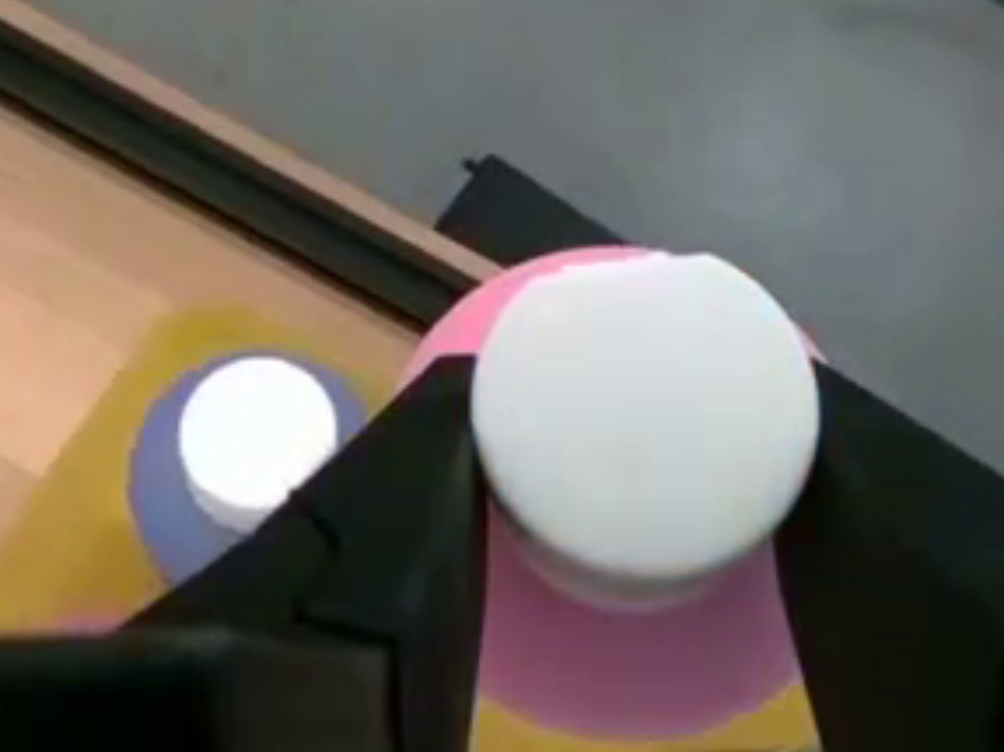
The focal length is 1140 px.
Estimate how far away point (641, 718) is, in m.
0.11
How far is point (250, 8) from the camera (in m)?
1.42
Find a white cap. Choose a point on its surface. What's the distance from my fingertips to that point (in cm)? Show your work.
Where the fingertips would meet: pixel (640, 409), depth ≈ 10.9 cm
White cap: pixel (641, 376), depth ≈ 8.9 cm
Ahead = object depth − fingertip depth = 8.9 − 10.9 = -2.0 cm
Right of the fingertips ≈ -0.2 cm
Down from the fingertips ≈ -0.6 cm
Straight-line distance = √(ahead² + right² + down²) = √((-2.0)² + (-0.2)² + (-0.6)²) = 2.1 cm
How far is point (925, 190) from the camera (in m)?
1.53
